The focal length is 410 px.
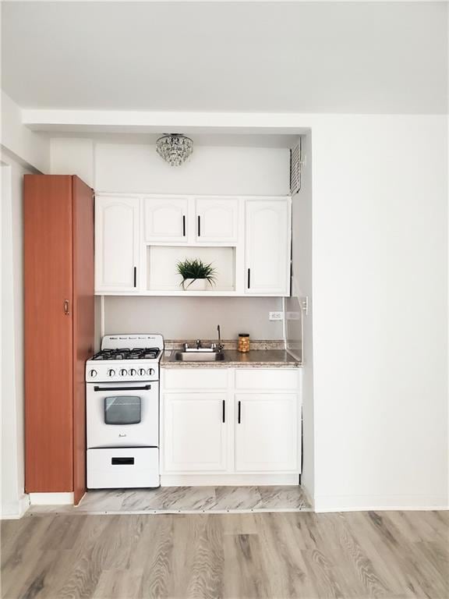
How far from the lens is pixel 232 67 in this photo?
88.1 inches

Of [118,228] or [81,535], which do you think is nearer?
[81,535]

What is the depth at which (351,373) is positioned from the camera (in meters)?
2.88

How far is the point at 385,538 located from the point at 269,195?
8.80 feet

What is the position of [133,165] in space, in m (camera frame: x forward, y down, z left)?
(3.58, -1.16, 0.79)

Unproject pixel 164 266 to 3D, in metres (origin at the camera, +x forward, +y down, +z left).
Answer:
(3.77, -0.30, 0.55)

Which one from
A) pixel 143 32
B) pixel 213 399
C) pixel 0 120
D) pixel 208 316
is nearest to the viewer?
pixel 143 32

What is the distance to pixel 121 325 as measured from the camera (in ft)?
12.3

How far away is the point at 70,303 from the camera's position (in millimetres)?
2883

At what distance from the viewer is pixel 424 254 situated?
2.90 metres

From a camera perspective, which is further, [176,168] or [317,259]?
[176,168]

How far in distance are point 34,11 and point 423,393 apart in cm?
314

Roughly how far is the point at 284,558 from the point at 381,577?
514mm

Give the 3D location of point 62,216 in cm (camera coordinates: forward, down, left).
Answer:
(287, -58, 112)

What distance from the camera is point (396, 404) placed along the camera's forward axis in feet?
9.50

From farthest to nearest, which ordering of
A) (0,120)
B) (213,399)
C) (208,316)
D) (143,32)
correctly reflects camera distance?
1. (208,316)
2. (213,399)
3. (0,120)
4. (143,32)

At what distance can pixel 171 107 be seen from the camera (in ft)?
8.98

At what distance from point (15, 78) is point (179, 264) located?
6.08 feet

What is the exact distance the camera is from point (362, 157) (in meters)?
2.88

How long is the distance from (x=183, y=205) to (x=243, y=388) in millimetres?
1595

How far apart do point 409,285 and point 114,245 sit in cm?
232

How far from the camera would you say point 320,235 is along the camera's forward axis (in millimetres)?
2867

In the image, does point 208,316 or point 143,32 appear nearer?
point 143,32
